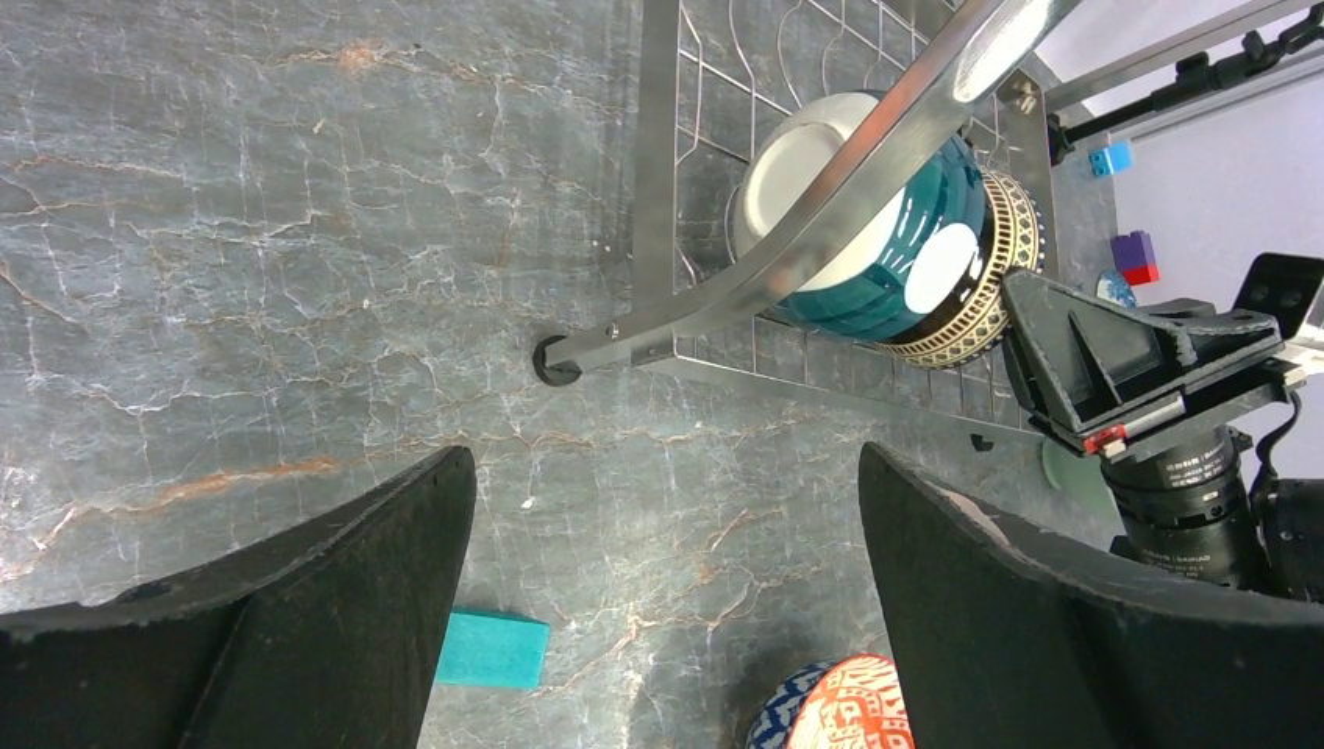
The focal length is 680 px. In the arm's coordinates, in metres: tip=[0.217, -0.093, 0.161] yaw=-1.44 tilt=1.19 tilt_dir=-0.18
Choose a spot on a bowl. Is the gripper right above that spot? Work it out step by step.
Bowl: at (903, 264)
Going straight down, the gripper lands at: (430, 486)
Gap right in the image ~ 0.143 m
Gap up in the image ~ 0.086 m
Image right, in the arm's axes = (cos(yaw), sin(yaw)) = (cos(-1.44), sin(-1.44)) = (0.130, -0.991)
Image up, in the arm's axes = (-sin(yaw), cos(yaw)) = (0.991, 0.130)
Move = gap right * image right + gap up * image up = 0.143 * (0.130, -0.991) + 0.086 * (0.991, 0.130) = (0.104, -0.131) m
New position = tip + move = (0.217, -0.093) + (0.104, -0.131) = (0.321, -0.224) m
Distance to move = sqrt(0.104**2 + (-0.131)**2) = 0.167 m
Lined up (within 0.02 m)? 0.167 >= 0.02, so no
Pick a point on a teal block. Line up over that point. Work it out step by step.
Teal block: at (494, 648)
Going straight down, the gripper lands at: (430, 486)
Gap right in the image ~ 0.020 m
Gap up in the image ~ -0.061 m
Image right, in the arm's axes = (cos(yaw), sin(yaw)) = (cos(-1.44), sin(-1.44)) = (0.130, -0.991)
Image up, in the arm's axes = (-sin(yaw), cos(yaw)) = (0.991, 0.130)
Move = gap right * image right + gap up * image up = 0.020 * (0.130, -0.991) + (-0.061) * (0.991, 0.130) = (-0.058, -0.028) m
New position = tip + move = (0.217, -0.093) + (-0.058, -0.028) = (0.159, -0.121) m
Distance to move = sqrt((-0.058)**2 + (-0.028)**2) = 0.064 m
Already lined up (within 0.02 m)? 0.064 >= 0.02, so no
